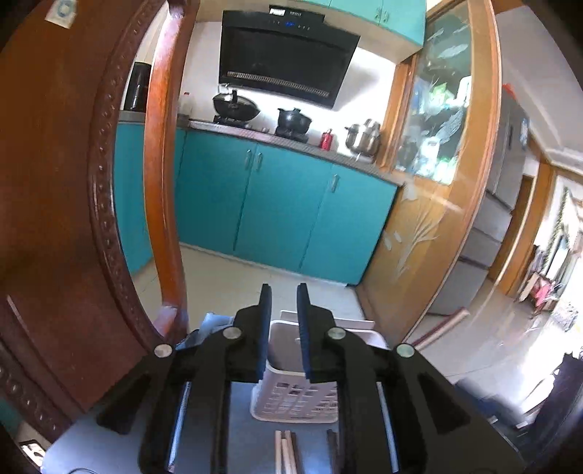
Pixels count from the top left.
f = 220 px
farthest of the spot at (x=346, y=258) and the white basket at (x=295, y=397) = spot at (x=346, y=258)
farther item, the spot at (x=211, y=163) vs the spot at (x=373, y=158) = spot at (x=373, y=158)
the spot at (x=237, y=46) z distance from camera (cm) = 111.4
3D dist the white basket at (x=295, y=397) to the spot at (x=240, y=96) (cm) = 140.8
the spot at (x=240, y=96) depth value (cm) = 114.5
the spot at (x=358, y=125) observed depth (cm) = 141.1
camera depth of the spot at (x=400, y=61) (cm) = 121.9
